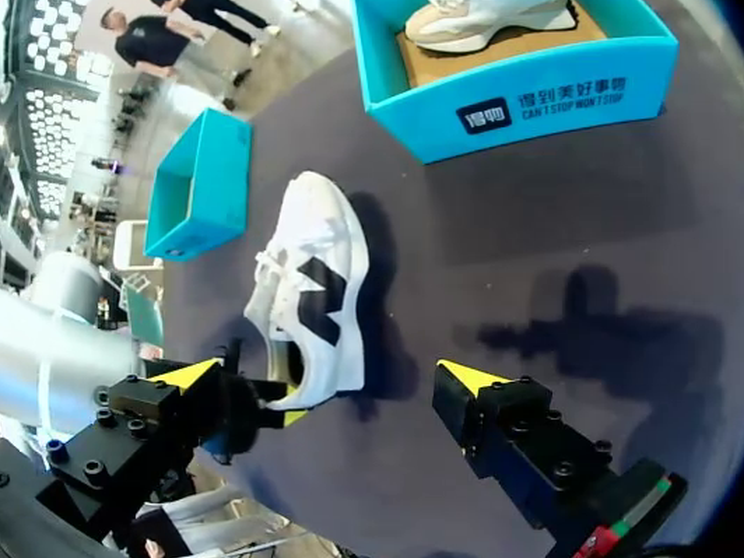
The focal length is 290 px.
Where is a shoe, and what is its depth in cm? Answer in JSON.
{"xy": [312, 267], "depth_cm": 31.9}
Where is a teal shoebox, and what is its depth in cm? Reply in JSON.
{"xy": [200, 190], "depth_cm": 55.2}
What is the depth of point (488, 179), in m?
0.32
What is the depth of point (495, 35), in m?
0.30
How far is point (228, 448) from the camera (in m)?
0.19
